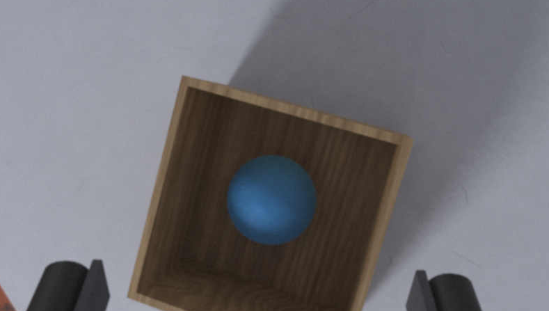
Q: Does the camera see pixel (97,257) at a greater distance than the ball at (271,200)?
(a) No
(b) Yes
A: (b) Yes
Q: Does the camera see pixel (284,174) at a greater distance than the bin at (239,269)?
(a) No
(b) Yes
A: (a) No
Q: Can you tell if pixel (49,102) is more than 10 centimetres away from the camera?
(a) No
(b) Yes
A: (b) Yes
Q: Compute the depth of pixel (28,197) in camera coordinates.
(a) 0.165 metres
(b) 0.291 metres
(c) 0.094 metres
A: (b) 0.291 metres
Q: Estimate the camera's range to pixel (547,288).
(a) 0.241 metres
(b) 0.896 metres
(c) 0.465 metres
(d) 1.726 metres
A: (a) 0.241 metres
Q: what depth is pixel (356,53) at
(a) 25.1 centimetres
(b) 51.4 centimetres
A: (a) 25.1 centimetres
